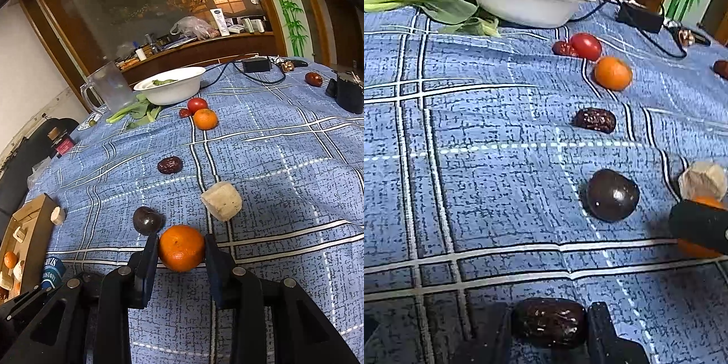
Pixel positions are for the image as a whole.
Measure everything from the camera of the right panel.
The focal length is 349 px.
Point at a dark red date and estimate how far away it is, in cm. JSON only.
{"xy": [549, 322], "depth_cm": 11.7}
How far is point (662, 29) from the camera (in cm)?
51.1
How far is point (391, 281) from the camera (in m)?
0.127
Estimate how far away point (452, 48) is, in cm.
24.8
